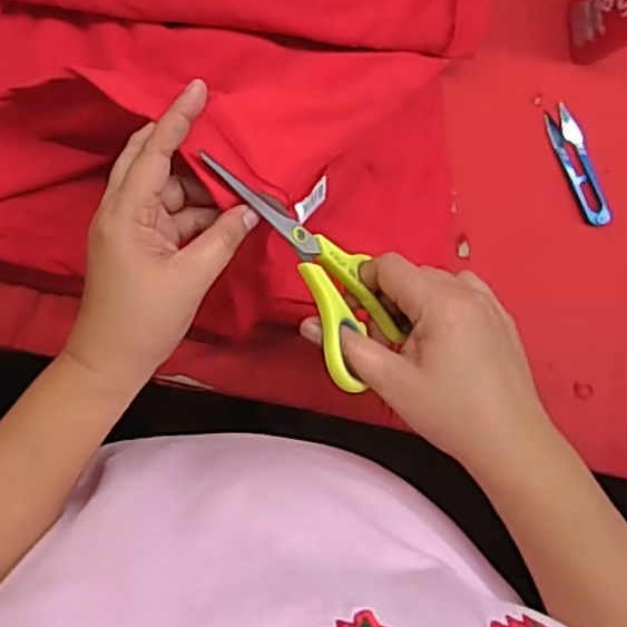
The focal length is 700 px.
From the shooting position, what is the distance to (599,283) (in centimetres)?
61.8

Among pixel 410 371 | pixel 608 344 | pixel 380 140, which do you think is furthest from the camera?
pixel 608 344

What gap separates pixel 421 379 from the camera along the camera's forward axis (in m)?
0.419

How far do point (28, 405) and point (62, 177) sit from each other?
215 mm

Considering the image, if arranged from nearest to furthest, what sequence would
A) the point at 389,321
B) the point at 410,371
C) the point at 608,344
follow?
the point at 410,371
the point at 389,321
the point at 608,344

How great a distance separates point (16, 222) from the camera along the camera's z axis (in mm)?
519

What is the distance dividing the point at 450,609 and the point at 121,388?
0.191 meters

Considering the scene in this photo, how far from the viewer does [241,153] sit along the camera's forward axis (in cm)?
40.2

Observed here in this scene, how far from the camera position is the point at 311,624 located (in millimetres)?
289

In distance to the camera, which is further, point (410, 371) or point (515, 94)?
point (515, 94)

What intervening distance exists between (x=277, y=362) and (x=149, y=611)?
0.329 m

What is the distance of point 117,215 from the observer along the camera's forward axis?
364 millimetres

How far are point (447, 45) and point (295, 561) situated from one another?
387mm

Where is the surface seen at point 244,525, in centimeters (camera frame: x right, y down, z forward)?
(-3.6, 10.0, 36.5)

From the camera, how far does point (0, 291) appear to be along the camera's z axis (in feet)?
1.828

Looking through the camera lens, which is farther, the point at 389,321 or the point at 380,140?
the point at 380,140

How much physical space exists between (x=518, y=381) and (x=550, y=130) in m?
0.274

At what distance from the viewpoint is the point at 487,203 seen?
599mm

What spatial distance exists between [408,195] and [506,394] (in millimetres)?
213

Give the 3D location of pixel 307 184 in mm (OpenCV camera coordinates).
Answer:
(-5, -89, 466)

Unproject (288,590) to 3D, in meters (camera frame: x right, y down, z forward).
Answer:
(-0.012, 0.109, 0.308)

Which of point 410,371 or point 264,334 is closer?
point 410,371

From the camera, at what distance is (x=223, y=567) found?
0.325m
